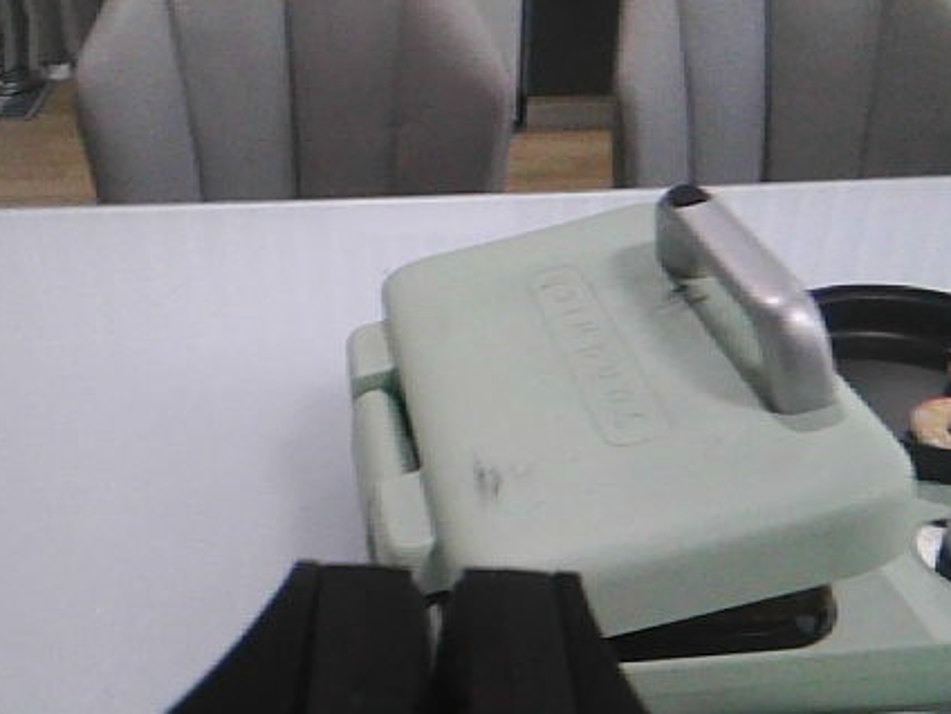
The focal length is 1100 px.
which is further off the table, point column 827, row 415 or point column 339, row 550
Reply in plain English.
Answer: Point column 827, row 415 is higher.
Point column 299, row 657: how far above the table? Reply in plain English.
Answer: It's 268 millimetres up.
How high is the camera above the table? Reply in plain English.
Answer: The camera is at 337 millimetres.
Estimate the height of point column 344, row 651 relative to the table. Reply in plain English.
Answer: Its height is 267 millimetres.
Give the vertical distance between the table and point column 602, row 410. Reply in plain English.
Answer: It's 116 millimetres up.
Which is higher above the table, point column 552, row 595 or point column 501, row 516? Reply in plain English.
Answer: Point column 552, row 595 is higher.
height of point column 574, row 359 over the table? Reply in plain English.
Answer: It's 117 millimetres up.
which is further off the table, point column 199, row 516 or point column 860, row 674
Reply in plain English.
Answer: Point column 860, row 674 is higher.
